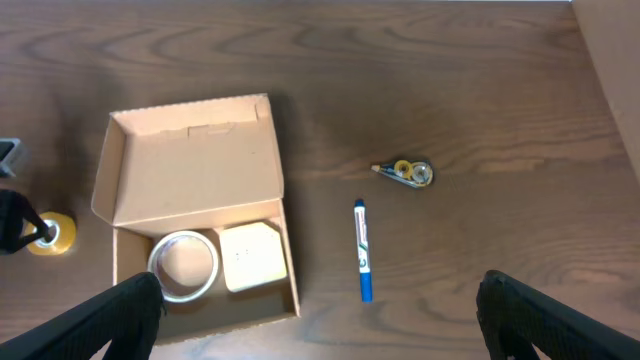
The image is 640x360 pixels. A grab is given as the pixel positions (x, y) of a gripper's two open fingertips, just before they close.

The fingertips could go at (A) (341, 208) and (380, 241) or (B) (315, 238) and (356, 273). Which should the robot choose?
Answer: A

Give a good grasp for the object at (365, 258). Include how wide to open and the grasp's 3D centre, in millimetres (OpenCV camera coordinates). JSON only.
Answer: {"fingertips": [[347, 238], [375, 251]], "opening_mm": 43, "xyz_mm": [64, 96, 469]}

